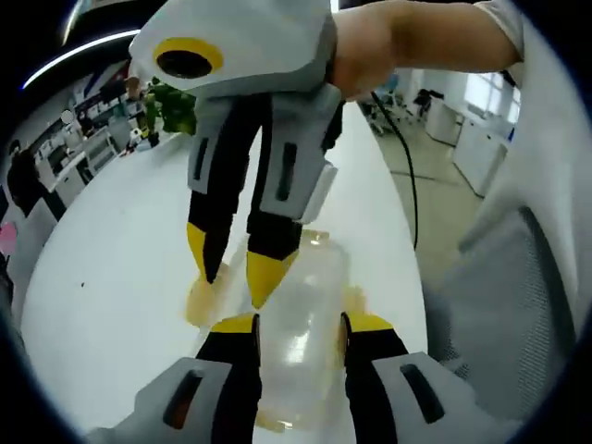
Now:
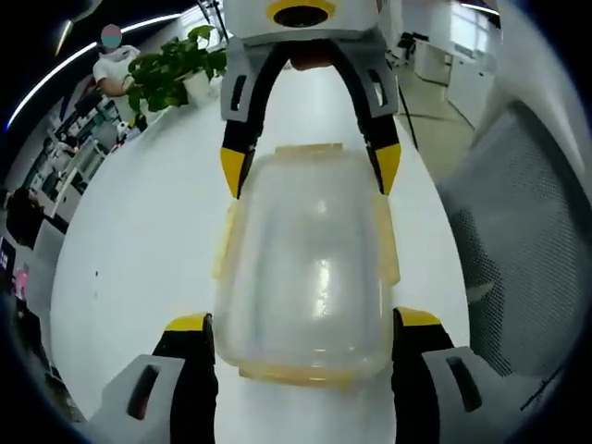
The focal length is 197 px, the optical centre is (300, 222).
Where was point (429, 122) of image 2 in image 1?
[432, 185]
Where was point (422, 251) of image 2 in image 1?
hidden
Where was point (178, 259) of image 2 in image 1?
[165, 308]
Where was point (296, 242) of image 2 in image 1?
[277, 324]
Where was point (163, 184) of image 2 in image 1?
[160, 221]
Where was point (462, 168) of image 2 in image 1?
[451, 269]
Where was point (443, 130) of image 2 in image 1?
[444, 194]
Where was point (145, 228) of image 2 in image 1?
[137, 263]
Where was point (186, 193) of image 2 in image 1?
[181, 242]
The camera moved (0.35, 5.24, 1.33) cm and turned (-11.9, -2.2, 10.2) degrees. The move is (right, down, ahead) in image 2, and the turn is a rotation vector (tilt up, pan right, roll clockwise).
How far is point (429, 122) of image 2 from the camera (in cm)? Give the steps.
Same point in image 1: (432, 185)
Lens distortion: too large to triangulate
Depth by eye ~ 153.9 cm
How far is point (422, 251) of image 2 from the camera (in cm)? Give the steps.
Same point in image 1: hidden, so can't triangulate
Depth by eye ~ 17.6 cm
